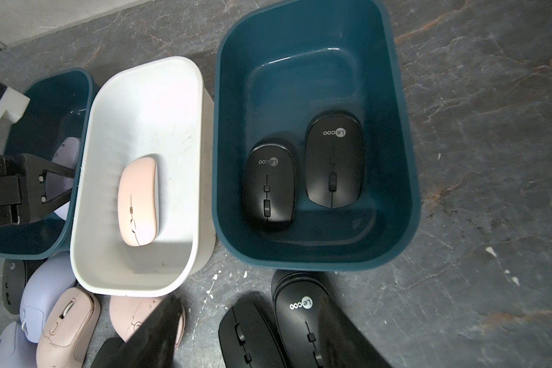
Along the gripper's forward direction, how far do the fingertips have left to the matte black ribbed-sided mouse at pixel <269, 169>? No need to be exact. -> about 0.15 m
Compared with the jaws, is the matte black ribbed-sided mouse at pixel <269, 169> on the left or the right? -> right
